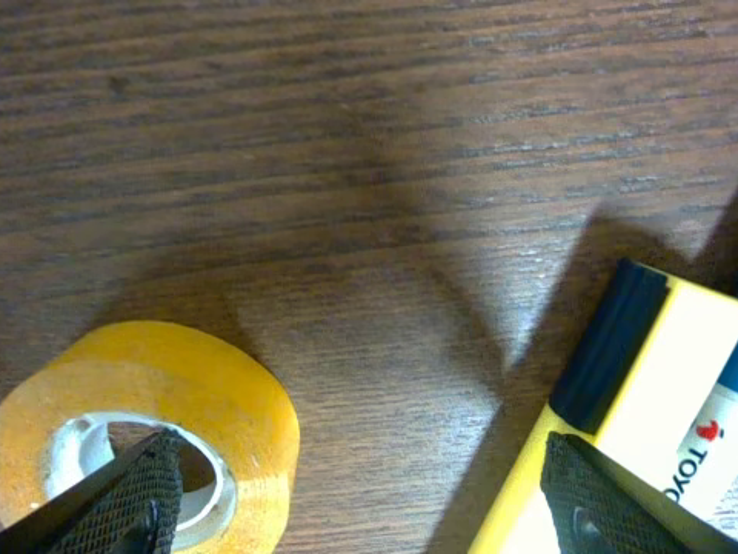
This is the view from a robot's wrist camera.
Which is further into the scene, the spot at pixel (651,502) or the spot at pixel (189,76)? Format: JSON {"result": "spot at pixel (189,76)"}
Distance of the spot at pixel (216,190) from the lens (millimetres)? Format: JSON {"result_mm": 94}
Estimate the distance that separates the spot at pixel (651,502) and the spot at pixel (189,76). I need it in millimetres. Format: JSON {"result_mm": 99}
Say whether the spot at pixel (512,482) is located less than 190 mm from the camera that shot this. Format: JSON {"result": true}
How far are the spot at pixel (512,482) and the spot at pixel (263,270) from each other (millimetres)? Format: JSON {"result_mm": 70}
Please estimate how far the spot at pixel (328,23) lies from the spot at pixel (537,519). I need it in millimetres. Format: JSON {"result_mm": 106}
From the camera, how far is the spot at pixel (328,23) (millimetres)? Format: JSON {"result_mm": 87}
